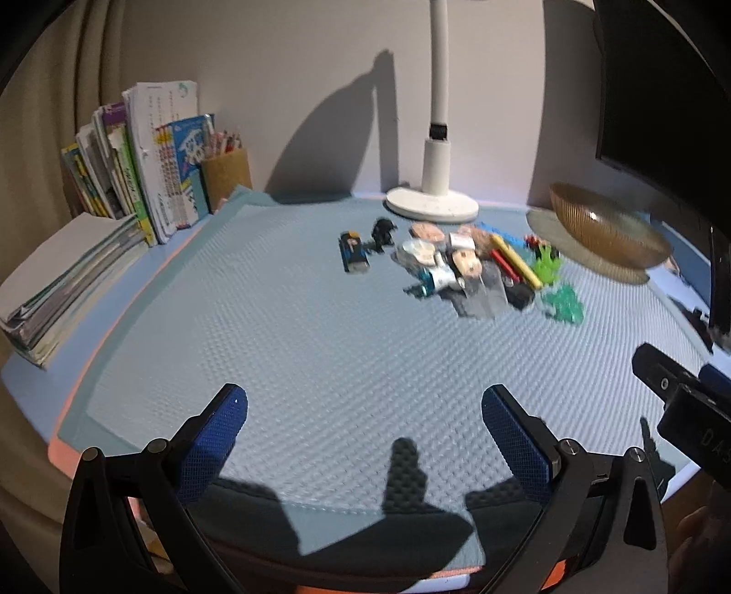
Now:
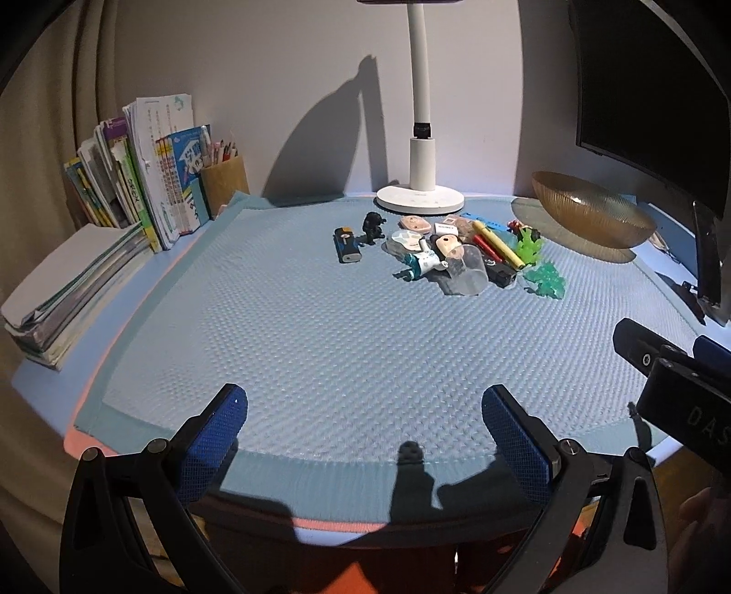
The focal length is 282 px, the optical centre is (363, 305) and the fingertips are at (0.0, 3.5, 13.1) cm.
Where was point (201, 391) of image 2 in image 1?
[186, 409]
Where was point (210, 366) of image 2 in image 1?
[201, 381]
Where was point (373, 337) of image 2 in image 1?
[380, 364]
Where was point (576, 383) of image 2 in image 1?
[591, 422]
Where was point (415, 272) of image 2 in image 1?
[428, 289]
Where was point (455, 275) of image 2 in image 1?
[471, 294]
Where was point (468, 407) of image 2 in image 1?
[481, 451]
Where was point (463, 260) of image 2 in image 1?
[481, 279]
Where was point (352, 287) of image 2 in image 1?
[358, 302]
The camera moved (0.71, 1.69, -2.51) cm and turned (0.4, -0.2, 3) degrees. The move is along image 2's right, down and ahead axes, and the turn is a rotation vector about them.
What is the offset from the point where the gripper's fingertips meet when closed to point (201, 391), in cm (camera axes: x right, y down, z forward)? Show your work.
Same point in image 1: (186, 409)
Lens distortion: too large to triangulate
Estimated depth ≈ 18.1 cm
Right of the camera ≈ -12.3 cm
Down from the camera ≈ 6.5 cm
Offset = (right, down, depth) - fingertips = (-12.3, 6.5, 18.1) - (0.0, 3.5, 13.1) = (-12.3, 3.0, 5.0) cm
Between the fingers? no
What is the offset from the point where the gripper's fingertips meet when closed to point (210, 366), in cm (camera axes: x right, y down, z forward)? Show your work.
Same point in image 1: (201, 381)
Lens distortion: too large to triangulate
Estimated depth ≈ 20.1 cm
Right of the camera ≈ -12.4 cm
Down from the camera ≈ 4.9 cm
Offset = (right, down, depth) - fingertips = (-12.4, 4.9, 20.1) - (0.0, 3.5, 13.1) = (-12.4, 1.4, 7.0) cm
Between the fingers? no
